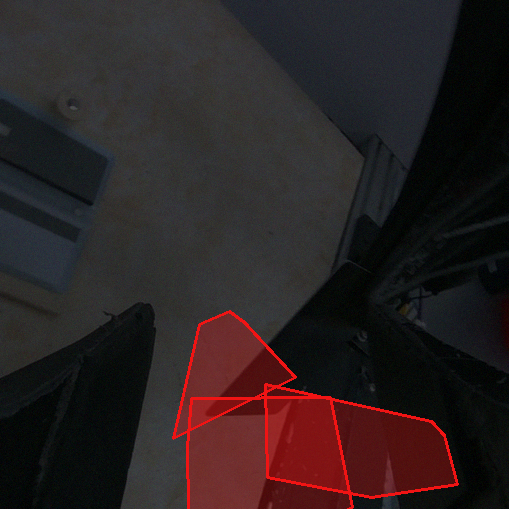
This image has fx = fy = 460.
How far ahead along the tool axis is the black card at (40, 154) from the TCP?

18.4 cm.

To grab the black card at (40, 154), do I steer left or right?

From what I can see, left.

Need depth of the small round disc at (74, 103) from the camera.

That's 36.1 cm.

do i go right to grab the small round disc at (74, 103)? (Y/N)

N.

